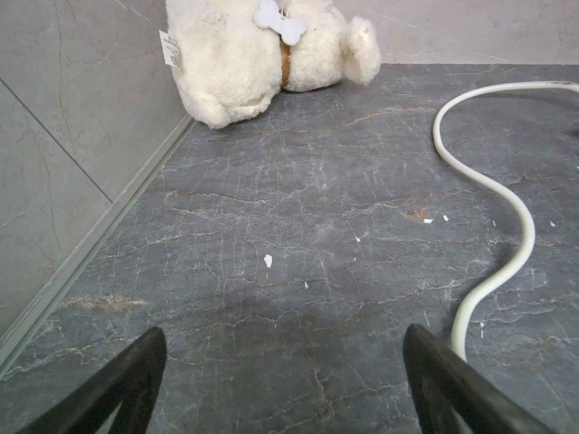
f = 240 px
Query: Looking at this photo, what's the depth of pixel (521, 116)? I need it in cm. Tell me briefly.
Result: 25.9 centimetres, roughly.
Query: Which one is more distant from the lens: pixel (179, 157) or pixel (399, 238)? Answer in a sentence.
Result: Pixel (179, 157), it's more distant.
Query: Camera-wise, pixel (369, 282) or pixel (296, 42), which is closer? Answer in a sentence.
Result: Pixel (369, 282) is closer.
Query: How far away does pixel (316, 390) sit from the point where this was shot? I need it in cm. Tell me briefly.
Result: About 14.1 centimetres.
